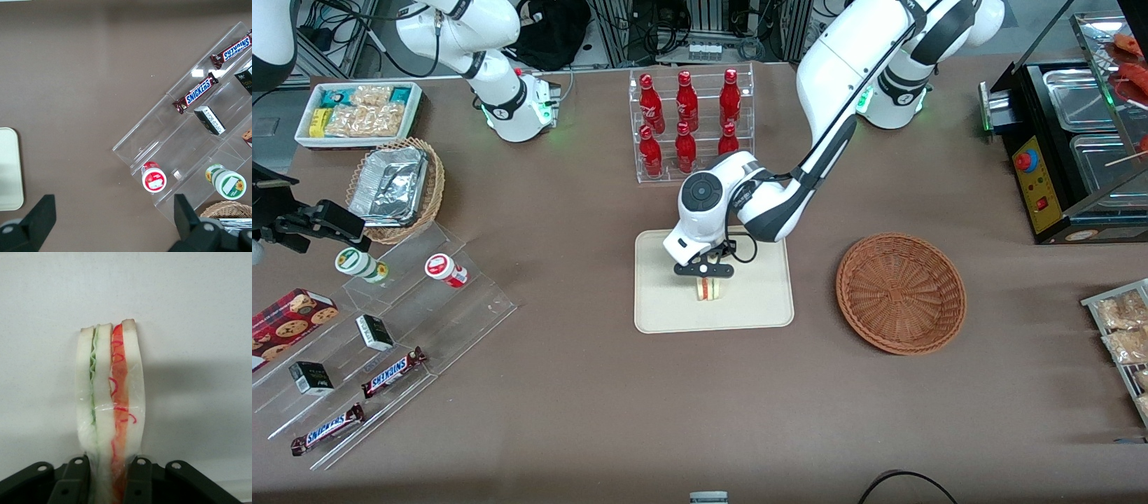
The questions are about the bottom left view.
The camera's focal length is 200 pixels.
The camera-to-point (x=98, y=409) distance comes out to 131 millimetres.
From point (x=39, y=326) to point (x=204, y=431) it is 186 millimetres.
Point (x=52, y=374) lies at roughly 193 millimetres from the camera.
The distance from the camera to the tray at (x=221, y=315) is 177 millimetres.
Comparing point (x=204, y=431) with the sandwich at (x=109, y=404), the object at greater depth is point (x=204, y=431).
